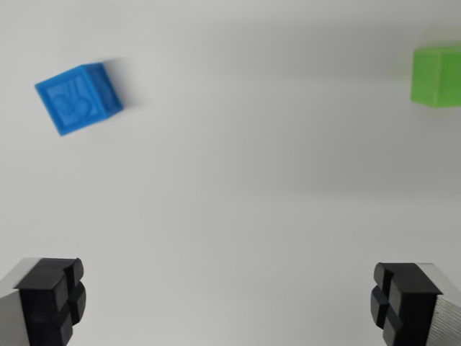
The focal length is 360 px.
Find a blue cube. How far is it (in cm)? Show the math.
Position in the image: (78, 97)
Opposite edges: (47, 111), (112, 84)
Size in the image = √((112 - 47)² + (111 - 84)²) = 70 px
Real size ≈ 7.1 cm
Distance = focal length × real size / size in the image = 360 × 7.1 / 70 = 36.5 cm
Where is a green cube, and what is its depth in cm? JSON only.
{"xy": [439, 76], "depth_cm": 34.4}
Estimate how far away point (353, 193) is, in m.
0.438
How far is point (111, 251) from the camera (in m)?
0.468
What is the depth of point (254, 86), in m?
0.400
